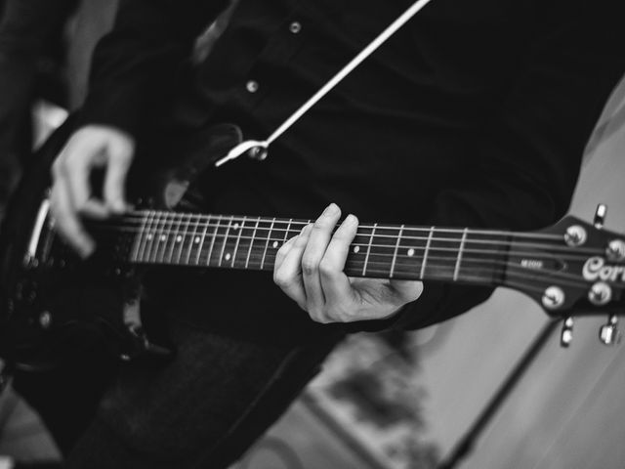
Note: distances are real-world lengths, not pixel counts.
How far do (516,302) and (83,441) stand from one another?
5.62 feet

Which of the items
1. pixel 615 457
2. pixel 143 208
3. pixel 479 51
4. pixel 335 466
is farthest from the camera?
pixel 335 466

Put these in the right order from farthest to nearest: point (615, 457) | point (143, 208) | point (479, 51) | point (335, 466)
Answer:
point (335, 466)
point (615, 457)
point (143, 208)
point (479, 51)

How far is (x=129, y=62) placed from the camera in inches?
52.2

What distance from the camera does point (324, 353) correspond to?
1.11 metres

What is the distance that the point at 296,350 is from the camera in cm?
105

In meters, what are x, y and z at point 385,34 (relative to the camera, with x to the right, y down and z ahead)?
(0.11, -0.31, 0.97)

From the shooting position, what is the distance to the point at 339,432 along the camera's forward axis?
2.54 meters

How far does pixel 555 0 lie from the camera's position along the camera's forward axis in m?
0.92

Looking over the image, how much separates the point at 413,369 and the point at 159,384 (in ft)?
5.89

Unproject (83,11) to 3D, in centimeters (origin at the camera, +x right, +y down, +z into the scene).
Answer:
(-101, -99, 279)

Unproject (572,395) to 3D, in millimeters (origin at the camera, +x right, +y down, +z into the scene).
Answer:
(883, 545, 2141)

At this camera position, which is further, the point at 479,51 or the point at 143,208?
the point at 143,208

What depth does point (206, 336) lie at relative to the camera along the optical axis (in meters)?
1.08

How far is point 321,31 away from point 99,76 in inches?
22.1

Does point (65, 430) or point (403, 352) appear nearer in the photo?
point (65, 430)

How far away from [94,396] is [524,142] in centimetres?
94

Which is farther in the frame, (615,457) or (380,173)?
(615,457)

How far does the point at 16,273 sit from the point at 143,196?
1.24 feet

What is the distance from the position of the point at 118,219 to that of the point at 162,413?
390 mm

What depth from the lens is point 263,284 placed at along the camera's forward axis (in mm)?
1050

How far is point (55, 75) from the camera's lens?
2.57 meters

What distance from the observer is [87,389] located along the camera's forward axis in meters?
1.27
